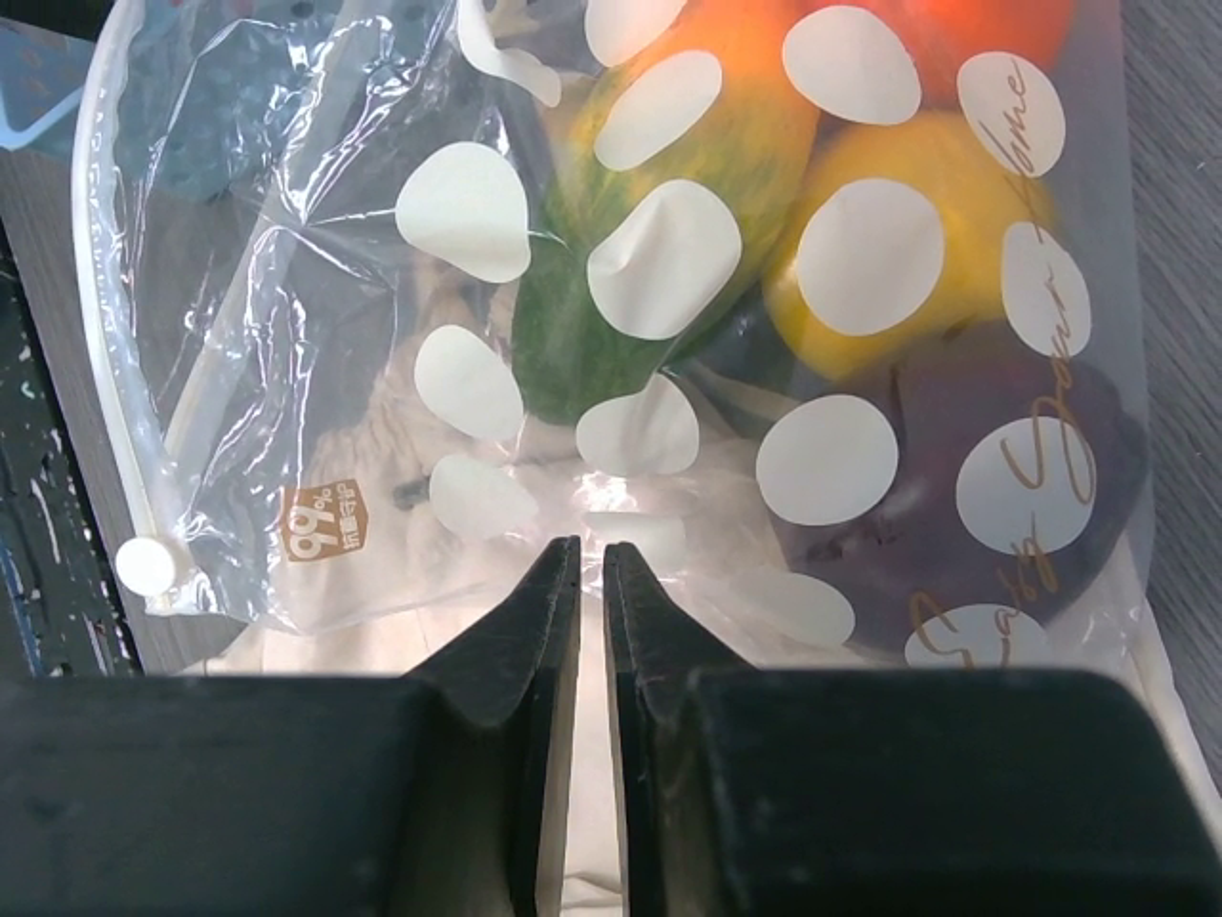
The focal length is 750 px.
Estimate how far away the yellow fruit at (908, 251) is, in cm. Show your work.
True size ≈ 4.4 cm
Edges: (860, 127), (939, 332)
Size in the image = √((939 − 860)² + (332 − 127)²) = 220 px
Depth = focal length × true size ÷ size in the image = 750 × 4.4 ÷ 220 = 15.0 cm
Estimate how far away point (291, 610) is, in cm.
18.2
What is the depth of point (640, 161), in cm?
14.4
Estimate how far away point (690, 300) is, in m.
0.142
